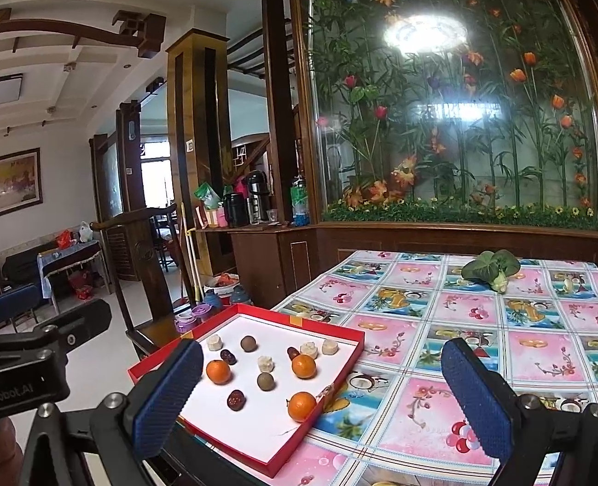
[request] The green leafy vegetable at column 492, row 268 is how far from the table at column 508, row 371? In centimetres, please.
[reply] 29 cm.
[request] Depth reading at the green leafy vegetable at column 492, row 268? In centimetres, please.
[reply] 50 cm.
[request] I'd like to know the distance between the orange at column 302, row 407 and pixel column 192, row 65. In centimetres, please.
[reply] 245 cm.
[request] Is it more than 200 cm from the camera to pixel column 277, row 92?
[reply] No.
